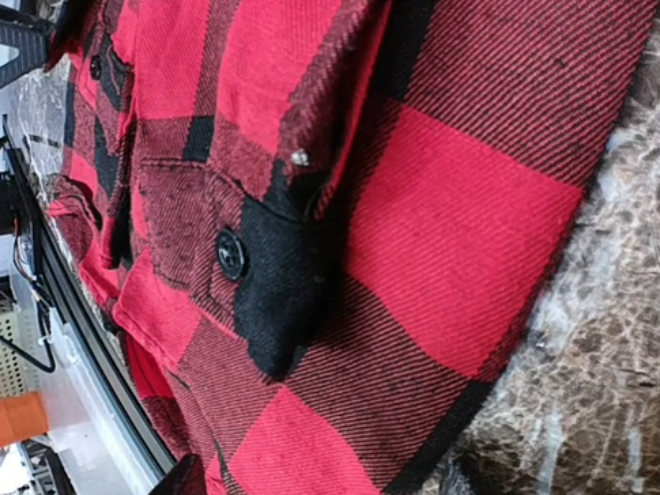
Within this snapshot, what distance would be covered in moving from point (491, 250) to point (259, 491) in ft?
0.319

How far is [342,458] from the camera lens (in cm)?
10.4

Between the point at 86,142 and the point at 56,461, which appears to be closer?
the point at 86,142

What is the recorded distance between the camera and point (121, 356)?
24.7cm

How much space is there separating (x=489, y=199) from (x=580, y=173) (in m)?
0.016

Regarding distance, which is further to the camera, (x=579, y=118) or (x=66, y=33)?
(x=66, y=33)

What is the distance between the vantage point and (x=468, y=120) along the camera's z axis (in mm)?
72

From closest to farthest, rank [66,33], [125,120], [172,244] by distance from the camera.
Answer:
[172,244] → [125,120] → [66,33]

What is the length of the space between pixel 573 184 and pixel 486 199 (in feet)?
0.048

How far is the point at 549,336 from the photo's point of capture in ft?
0.252

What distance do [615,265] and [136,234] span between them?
15.3 cm

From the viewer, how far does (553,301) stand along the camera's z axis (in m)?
0.075

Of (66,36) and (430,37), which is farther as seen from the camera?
(66,36)

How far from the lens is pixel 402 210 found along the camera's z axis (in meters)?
0.083

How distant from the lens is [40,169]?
0.352 metres

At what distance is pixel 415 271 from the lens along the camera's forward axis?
82mm

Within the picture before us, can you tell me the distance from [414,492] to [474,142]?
0.081 m

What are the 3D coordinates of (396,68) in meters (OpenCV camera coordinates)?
(0.012, -0.032, 0.079)

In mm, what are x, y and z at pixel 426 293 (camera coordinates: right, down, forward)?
(17, 8, 82)

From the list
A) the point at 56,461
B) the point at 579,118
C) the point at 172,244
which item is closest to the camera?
the point at 579,118

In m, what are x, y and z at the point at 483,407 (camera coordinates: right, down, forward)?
(0.032, 0.033, 0.088)

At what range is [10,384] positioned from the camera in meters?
0.720
